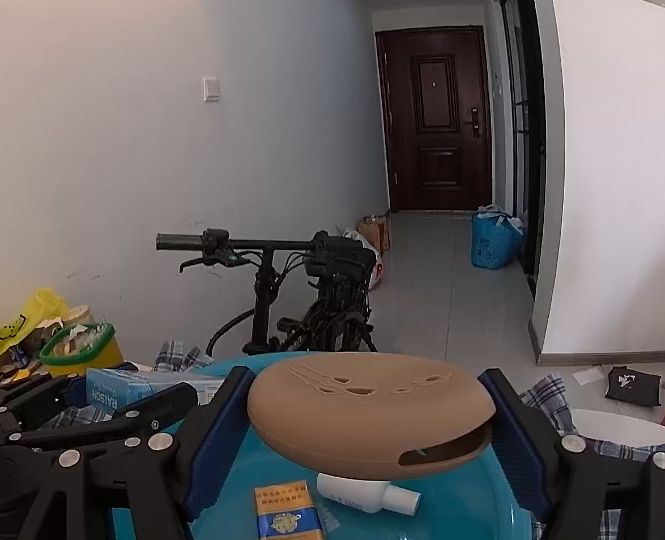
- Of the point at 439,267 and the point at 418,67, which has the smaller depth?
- The point at 439,267 is nearer.
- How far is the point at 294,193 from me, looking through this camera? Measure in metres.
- Depth: 1.84 meters.
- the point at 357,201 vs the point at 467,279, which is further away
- That's the point at 357,201.
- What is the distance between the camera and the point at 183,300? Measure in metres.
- That's 1.10 meters.
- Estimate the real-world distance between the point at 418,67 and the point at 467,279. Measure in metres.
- roughly 2.54 meters
